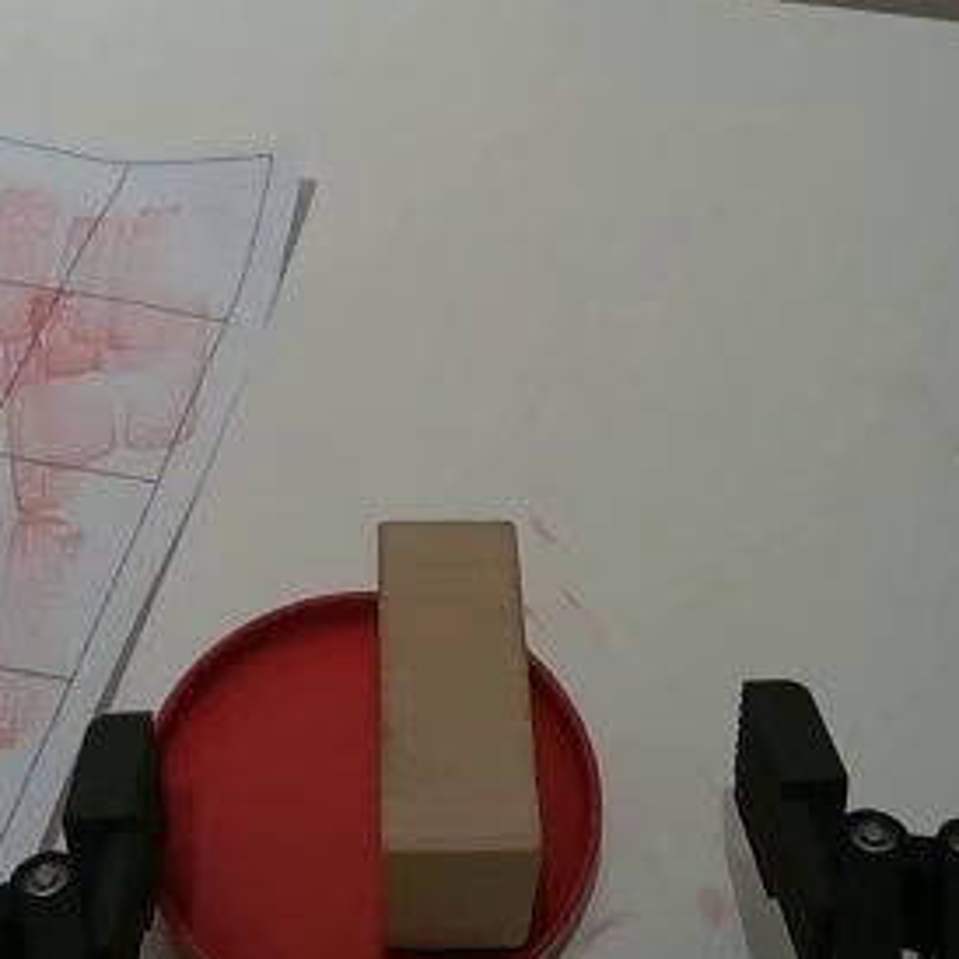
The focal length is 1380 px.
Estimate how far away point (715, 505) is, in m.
0.229
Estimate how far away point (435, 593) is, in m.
0.163
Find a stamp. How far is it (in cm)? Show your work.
Location: (449, 733)
Edge pixels: (460, 523), (460, 950)
Span in pixels = 950 - 523 = 427 px
Real span ≈ 5.0 cm
Distance from the camera = focal length × real span / span in pixels = 1380 × 5.0 / 427 = 16.2 cm
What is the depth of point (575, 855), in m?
0.181
